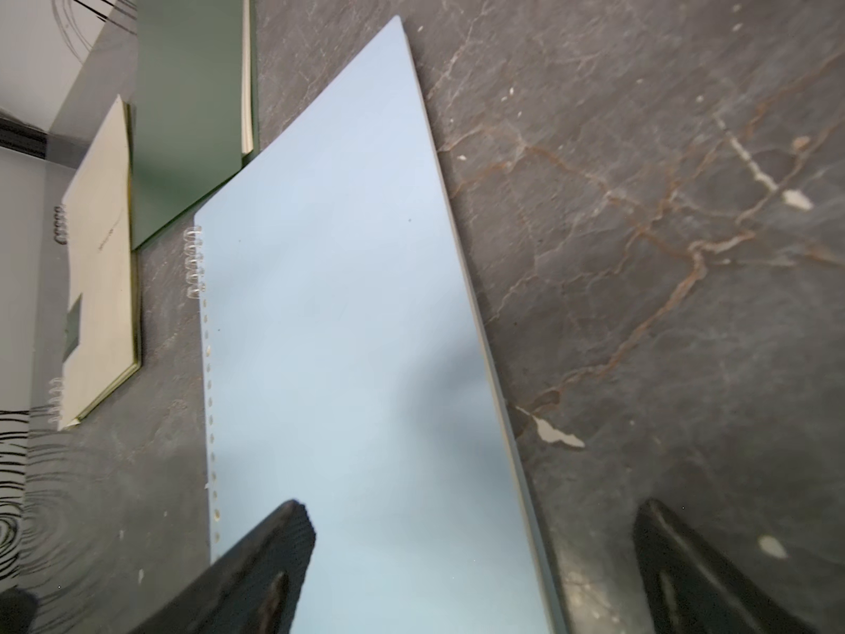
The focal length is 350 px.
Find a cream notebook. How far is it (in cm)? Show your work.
Pixel: (101, 328)
Edge pixels: (94, 406), (106, 115)
Apparent size = √((106 − 94)² + (406 − 115)²) = 291 px
Physical size ≈ 27.6 cm
Distance from the camera = focal length × physical size / apparent size = 350 × 27.6 / 291 = 33.2 cm
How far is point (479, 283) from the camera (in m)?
0.13
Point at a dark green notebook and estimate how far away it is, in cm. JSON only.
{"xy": [189, 148], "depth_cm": 26.8}
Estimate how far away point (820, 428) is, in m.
0.08
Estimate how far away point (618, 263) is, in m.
0.11
